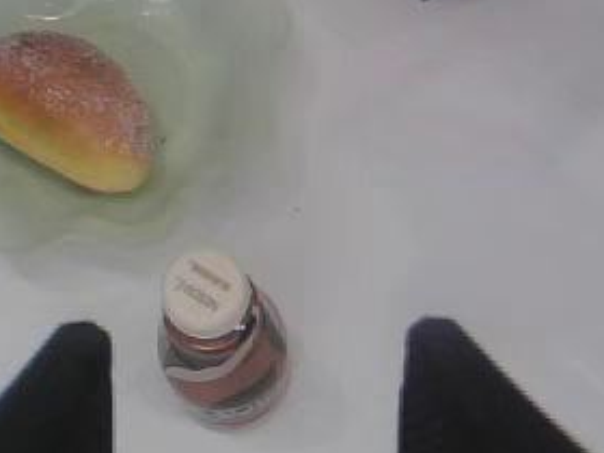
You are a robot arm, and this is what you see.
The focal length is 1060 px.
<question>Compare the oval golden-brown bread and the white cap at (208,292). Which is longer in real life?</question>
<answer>The oval golden-brown bread.</answer>
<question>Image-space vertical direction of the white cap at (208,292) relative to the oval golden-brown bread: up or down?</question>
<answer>Down.</answer>
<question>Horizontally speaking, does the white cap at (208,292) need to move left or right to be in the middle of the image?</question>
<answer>Right.</answer>
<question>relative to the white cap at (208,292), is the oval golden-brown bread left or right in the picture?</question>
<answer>Left.</answer>
